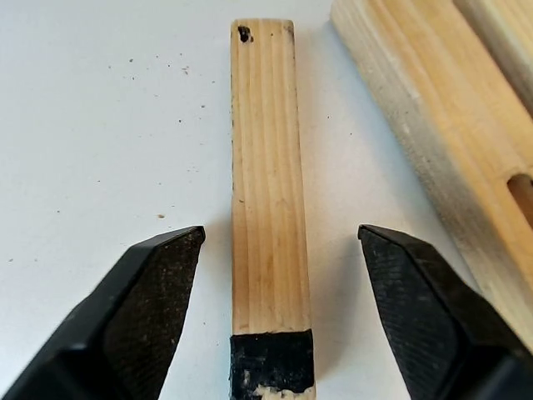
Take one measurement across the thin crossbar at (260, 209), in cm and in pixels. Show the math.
Physical span ~ 2.6 cm
Opposite edges: (231, 209), (303, 209)
Span in the image = 303 - 231 = 72 px
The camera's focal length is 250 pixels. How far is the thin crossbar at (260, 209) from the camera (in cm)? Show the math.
Distance from the camera = focal length * physical span / span in the image = 250 * 2.6 / 72 = 9.0 cm
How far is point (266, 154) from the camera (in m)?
0.097
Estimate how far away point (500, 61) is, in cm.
10.9
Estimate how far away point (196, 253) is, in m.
0.087
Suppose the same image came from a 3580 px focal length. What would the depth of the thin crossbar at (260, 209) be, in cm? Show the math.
Distance from the camera = focal length * physical span / span in the image = 3580 * 2.6 / 72 = 129.3 cm
